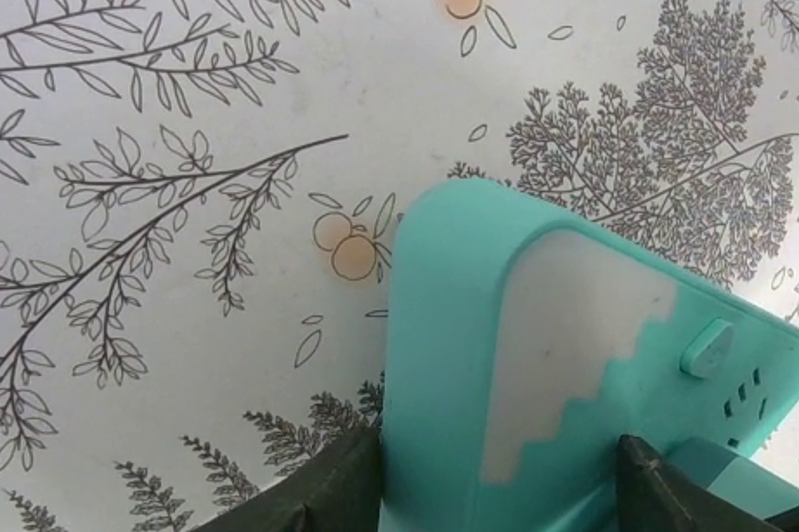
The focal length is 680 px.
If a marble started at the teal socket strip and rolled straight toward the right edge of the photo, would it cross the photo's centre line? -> no
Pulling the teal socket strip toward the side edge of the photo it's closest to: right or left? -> right
